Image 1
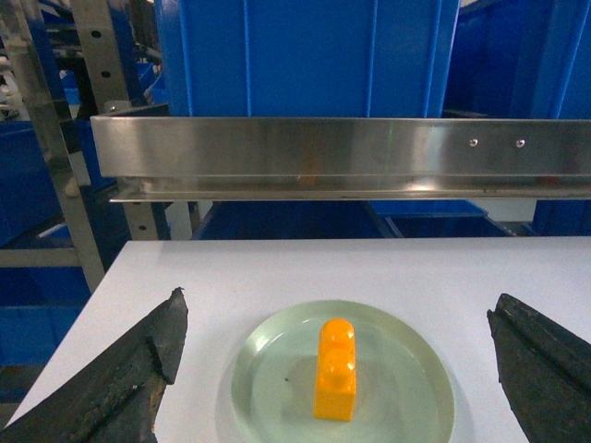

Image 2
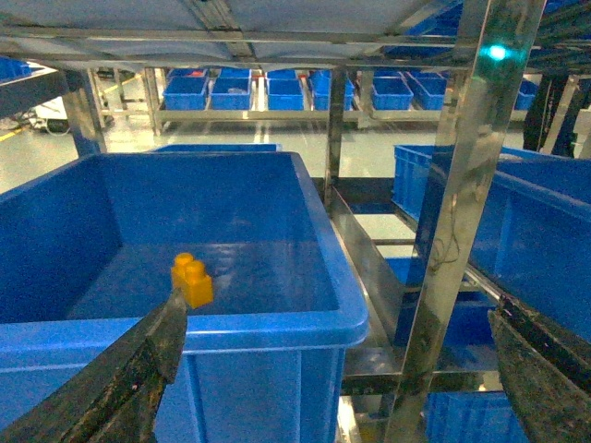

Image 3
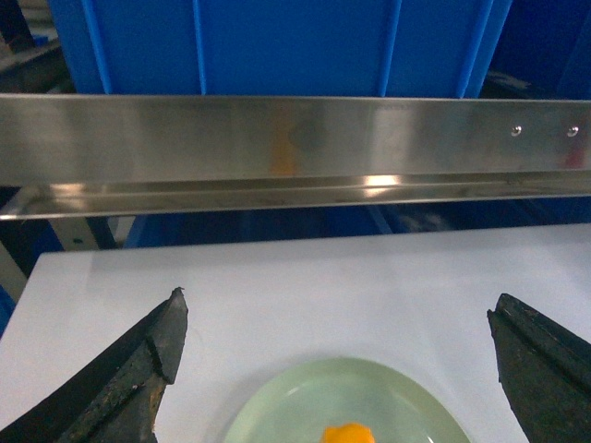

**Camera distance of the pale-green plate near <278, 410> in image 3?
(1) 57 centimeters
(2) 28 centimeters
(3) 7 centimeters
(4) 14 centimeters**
(2) 28 centimeters

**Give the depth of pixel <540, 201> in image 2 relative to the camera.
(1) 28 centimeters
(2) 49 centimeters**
(2) 49 centimeters

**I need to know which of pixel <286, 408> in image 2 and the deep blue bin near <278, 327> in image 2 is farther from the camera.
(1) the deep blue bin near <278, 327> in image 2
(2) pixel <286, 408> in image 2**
(2) pixel <286, 408> in image 2

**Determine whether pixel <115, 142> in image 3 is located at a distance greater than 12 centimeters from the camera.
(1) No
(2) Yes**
(2) Yes

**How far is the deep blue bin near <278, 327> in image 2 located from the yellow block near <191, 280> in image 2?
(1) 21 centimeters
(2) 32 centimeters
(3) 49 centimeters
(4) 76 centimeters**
(2) 32 centimeters

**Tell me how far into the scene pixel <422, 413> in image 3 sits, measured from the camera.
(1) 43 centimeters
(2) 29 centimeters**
(2) 29 centimeters

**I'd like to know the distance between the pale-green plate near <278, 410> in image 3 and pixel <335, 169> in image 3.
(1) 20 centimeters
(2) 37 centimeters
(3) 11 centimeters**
(1) 20 centimeters

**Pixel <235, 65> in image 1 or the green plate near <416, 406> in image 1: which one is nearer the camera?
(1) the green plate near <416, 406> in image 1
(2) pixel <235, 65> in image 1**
(1) the green plate near <416, 406> in image 1

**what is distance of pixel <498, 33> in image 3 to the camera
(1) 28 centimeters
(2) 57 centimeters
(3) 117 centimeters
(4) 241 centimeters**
(1) 28 centimeters

